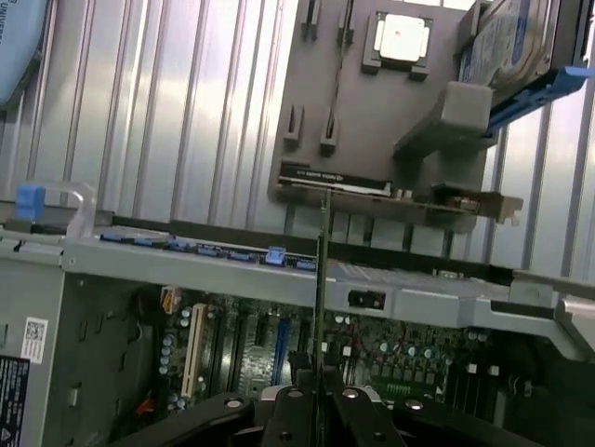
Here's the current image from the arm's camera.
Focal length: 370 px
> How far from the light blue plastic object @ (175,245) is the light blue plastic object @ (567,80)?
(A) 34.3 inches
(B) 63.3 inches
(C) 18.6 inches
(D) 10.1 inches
(D) 10.1 inches
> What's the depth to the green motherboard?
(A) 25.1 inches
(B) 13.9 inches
(B) 13.9 inches
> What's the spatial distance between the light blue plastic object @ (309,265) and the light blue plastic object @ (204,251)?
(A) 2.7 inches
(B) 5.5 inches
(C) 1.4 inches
(A) 2.7 inches
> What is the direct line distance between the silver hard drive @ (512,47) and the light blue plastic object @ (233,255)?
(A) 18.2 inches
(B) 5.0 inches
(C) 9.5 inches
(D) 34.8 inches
(C) 9.5 inches
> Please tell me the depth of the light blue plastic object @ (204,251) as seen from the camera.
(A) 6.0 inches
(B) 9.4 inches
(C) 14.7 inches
(B) 9.4 inches
